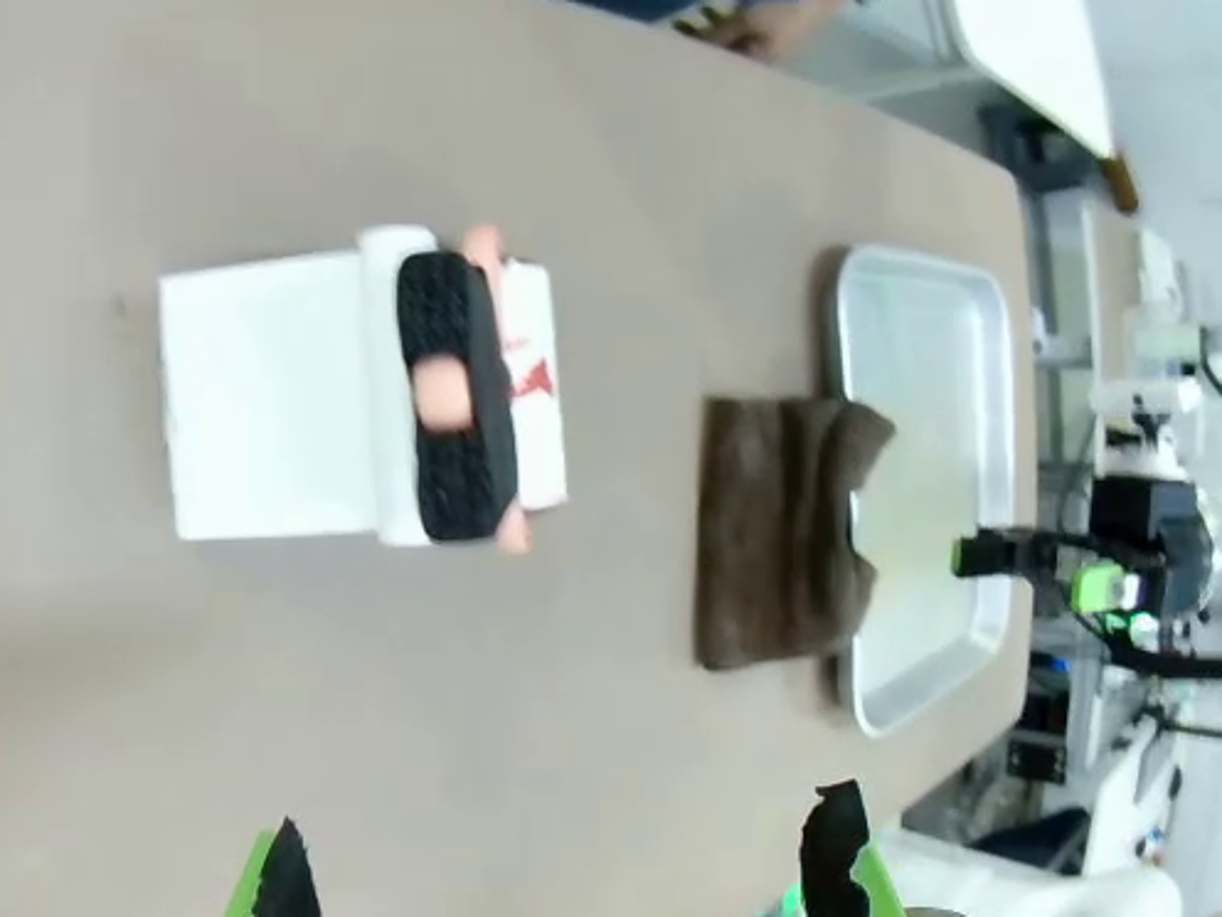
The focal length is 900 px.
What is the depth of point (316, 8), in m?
0.349
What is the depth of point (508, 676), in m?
0.441
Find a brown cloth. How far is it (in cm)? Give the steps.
Location: (784, 582)
Edge pixels: (784, 656), (800, 400)
Span in the image = √((800 − 784)² + (656 − 400)²) = 256 px
Actual span ≈ 16.1 cm
Depth = focal length × actual span / span in the image = 900 × 16.1 / 256 = 56.6 cm
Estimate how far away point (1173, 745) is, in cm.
197.9
